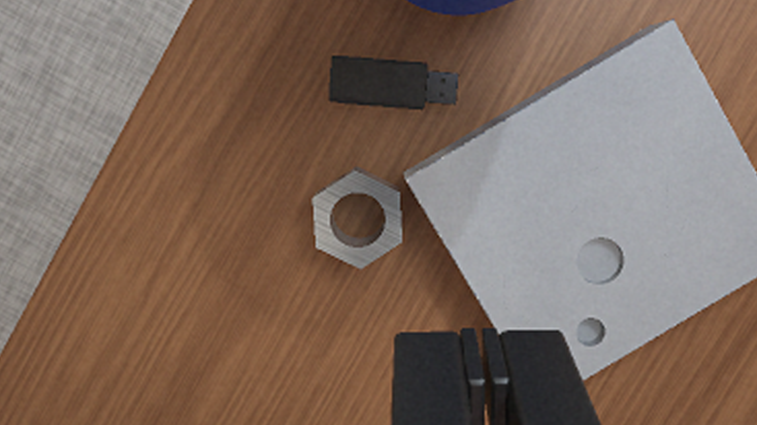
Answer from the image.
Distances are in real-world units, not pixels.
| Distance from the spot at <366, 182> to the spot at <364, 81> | 3.8 centimetres |
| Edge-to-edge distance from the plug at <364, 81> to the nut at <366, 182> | 2.4 centimetres |
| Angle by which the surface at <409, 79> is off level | 0 degrees |
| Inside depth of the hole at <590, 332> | 0.5 centimetres |
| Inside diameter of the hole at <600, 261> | 1.8 centimetres |
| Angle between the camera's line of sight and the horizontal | 80 degrees |
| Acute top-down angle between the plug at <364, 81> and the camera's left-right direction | 4 degrees |
